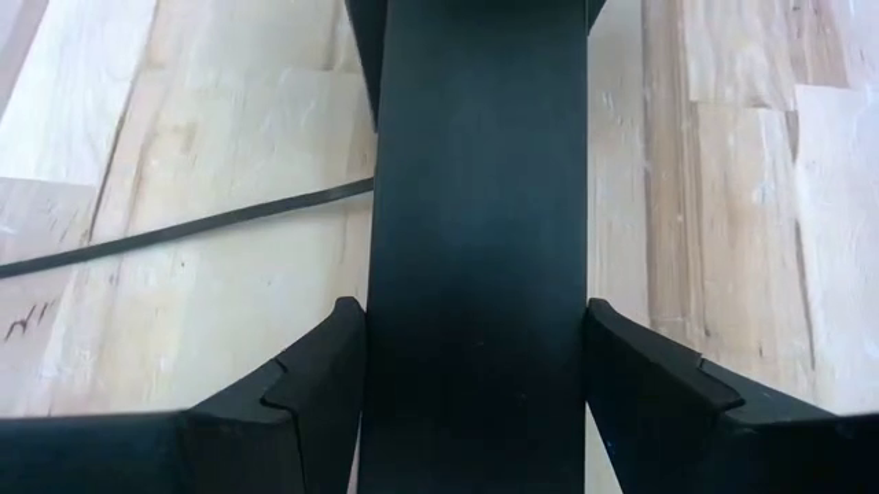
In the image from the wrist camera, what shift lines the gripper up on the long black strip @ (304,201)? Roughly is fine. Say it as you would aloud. fifty-nine millimetres left and fifteen millimetres up
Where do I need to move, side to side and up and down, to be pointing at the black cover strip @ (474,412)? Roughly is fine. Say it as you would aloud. three millimetres left and six millimetres down
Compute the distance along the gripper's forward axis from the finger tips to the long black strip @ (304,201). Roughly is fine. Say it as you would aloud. sixty-one millimetres
